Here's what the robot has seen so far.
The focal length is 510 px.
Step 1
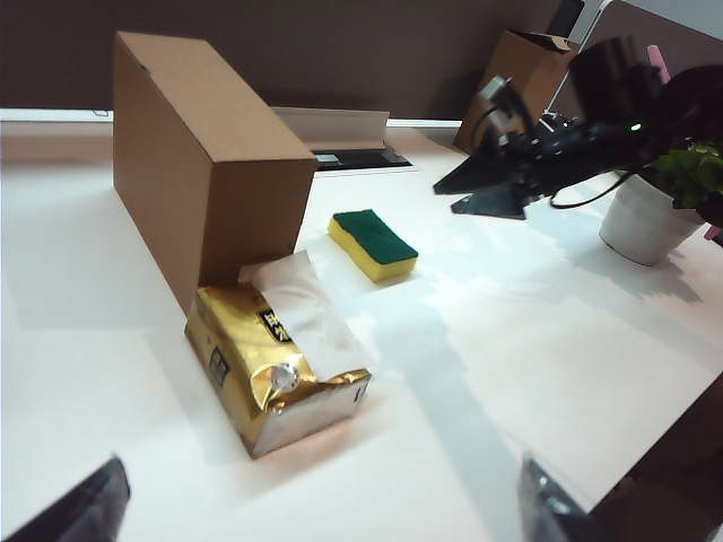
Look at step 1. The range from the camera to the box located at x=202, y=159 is 38 cm.
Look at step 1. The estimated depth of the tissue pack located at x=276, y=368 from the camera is 38 cm.
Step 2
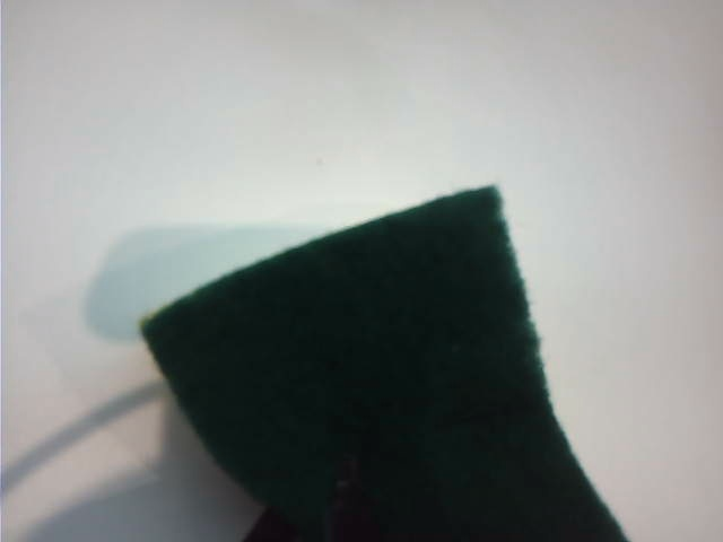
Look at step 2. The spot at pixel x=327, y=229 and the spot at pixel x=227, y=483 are 6 cm apart.
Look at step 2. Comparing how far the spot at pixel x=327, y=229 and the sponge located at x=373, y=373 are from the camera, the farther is the spot at pixel x=327, y=229.
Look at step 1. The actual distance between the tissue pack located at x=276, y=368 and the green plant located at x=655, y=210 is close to 73 cm.
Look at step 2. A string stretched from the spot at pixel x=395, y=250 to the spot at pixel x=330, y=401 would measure 3 cm.
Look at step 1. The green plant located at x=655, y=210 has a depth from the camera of 84 cm.
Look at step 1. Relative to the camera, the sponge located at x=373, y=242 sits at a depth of 63 cm.
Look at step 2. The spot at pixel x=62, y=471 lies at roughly 10 cm from the camera.
